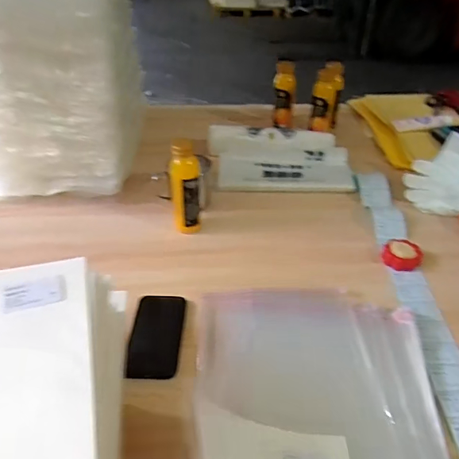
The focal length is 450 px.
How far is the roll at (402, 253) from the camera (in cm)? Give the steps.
Edges: (380, 255), (423, 255)
True span ≈ 7.7 cm
Apparent span = 423 - 380 = 43 px
Distance = focal length * true span / apparent span = 450 * 7.7 / 43 = 80.6 cm
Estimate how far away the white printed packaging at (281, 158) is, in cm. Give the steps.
Edges: (209, 152), (348, 155)
True span ≈ 30.8 cm
Apparent span = sqrt((348 - 209)^2 + (155 - 152)^2) = 139 px
Distance = focal length * true span / apparent span = 450 * 30.8 / 139 = 99.7 cm
